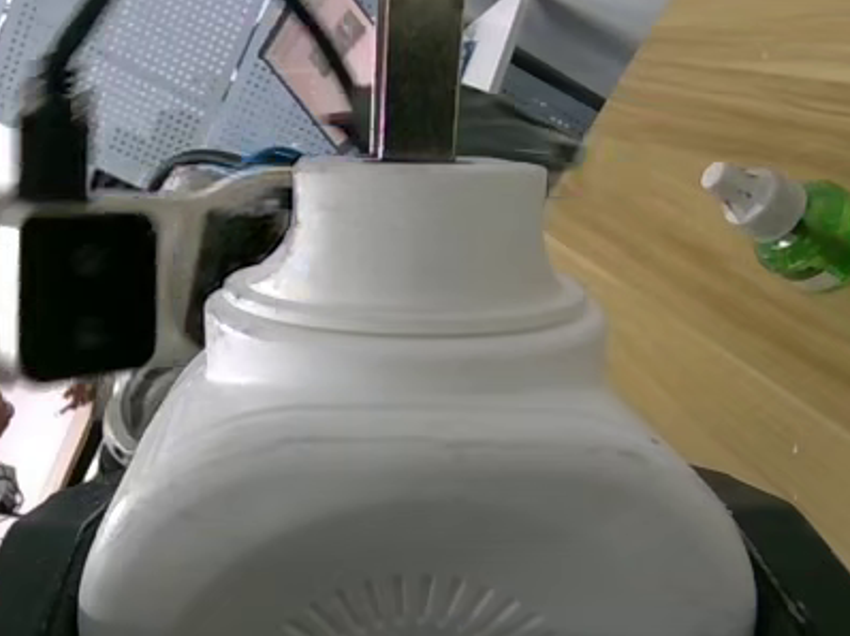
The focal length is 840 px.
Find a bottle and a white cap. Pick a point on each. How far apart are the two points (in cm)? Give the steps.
Bottle: pixel (819, 235), depth ≈ 38.5 cm
White cap: pixel (767, 203), depth ≈ 37.3 cm
Offset across the image ≈ 3.3 cm
Depth offset = 38.5 − 37.3 = 1.2 cm
Straight-line distance = √(offset across the image² + depth offset²) = √(3.3² + 1.2²) = 3.5 cm
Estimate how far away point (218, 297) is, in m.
0.08
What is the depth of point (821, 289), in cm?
40.0
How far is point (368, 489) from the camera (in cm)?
6.3
